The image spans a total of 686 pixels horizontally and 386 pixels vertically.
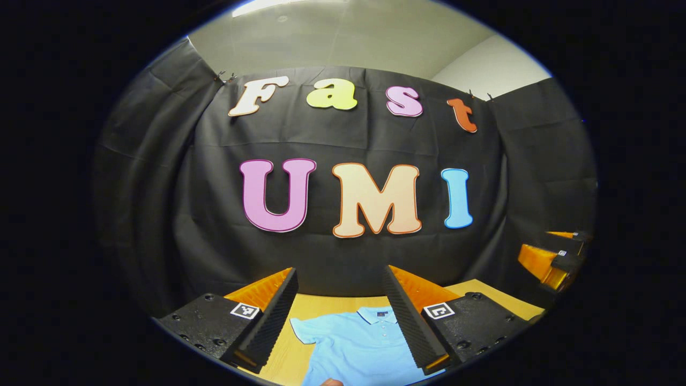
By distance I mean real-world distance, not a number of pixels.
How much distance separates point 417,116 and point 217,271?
3.982 ft

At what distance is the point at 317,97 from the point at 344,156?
39.3cm

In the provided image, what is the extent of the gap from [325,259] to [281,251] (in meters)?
0.16

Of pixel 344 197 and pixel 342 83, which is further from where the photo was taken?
pixel 342 83

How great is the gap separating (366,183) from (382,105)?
0.45 meters

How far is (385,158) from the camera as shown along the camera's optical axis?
621 millimetres

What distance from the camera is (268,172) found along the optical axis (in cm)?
59.1

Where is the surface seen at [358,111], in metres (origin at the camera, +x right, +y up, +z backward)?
(0.065, 0.417, -0.664)

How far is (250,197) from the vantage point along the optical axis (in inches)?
22.71

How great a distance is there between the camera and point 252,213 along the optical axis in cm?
57.4

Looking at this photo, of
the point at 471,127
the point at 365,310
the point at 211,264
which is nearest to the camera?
the point at 365,310

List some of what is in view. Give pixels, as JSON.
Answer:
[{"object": "shirt", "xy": [356, 343]}]

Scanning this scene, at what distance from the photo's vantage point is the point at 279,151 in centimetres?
61.1

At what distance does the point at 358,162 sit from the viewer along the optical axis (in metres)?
0.62

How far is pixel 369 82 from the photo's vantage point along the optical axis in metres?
0.72

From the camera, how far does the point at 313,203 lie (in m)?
0.59

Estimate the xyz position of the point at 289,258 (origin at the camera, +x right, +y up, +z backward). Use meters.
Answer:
(-0.199, -0.264, -0.574)
